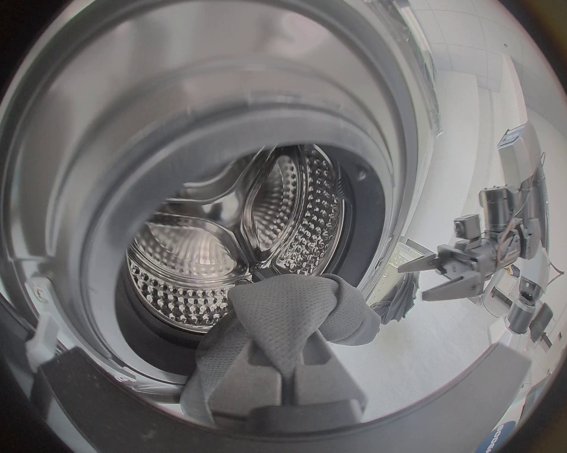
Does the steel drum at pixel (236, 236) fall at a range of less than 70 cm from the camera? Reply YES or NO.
YES.
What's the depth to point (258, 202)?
40.3 cm, roughly.
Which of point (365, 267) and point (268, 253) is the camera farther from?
That's point (268, 253).
